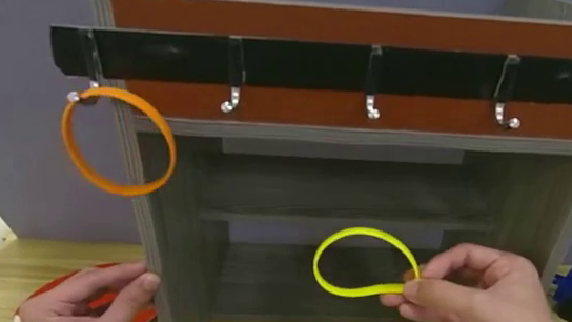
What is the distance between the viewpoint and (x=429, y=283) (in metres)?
0.30

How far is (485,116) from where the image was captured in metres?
0.30

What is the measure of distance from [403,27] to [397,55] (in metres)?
0.02

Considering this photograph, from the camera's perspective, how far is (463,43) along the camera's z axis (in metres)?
0.28

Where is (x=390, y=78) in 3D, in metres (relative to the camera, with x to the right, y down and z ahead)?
(0.063, -0.054, 0.297)

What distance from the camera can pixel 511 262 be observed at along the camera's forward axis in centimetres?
31.5

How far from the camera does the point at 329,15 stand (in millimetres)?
280

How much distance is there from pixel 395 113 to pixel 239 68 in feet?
0.32

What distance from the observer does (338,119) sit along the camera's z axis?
30.6 cm

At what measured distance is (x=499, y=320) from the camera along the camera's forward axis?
0.27 metres

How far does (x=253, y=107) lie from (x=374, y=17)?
0.295 feet

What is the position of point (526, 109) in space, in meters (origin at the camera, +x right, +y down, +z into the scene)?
(0.149, -0.036, 0.297)

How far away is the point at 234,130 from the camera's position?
31.4cm

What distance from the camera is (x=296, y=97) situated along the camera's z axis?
0.995 ft

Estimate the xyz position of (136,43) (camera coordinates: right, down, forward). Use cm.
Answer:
(-8.3, -7.2, 30.0)
